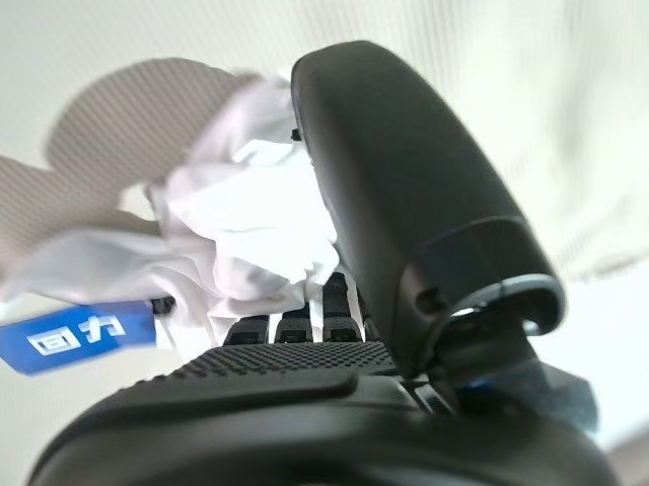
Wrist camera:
Estimate depth: pixel column 92, row 253. Reply in plain English.
From the viewpoint of this photo, pixel column 92, row 253 is 6.7 in away.
Camera distance of pixel column 77, row 273? Reply in plain English.
The range from the camera to pixel column 77, row 273 is 6.6 in.
If you measured straight from pixel column 77, row 273 to pixel column 41, row 257 with a ruler, what would you get? Reply in plain English.
The distance separating pixel column 77, row 273 and pixel column 41, row 257 is roughly 0.8 in.
Distance of pixel column 57, row 259 from the lens? Reply in plain English.
From where the picture was taken, pixel column 57, row 259 is about 6.5 in away.
So how far is pixel column 97, row 264 from pixel column 57, row 259? Reply in plain English.
The actual distance between pixel column 97, row 264 and pixel column 57, row 259 is close to 0.8 in.
How far would I have to move to get from pixel column 92, row 253 to pixel column 128, row 260 in a straight line? Reply in plain English.
A straight line from pixel column 92, row 253 to pixel column 128, row 260 would be 0.7 in long.
What distance separates pixel column 41, row 257 from the camera? Reply in plain English.
The distance from the camera to pixel column 41, row 257 is 6.5 in.
What's the distance to pixel column 128, row 260 from the camera position? Reply in plain English.
The camera is separated from pixel column 128, row 260 by 6.8 in.
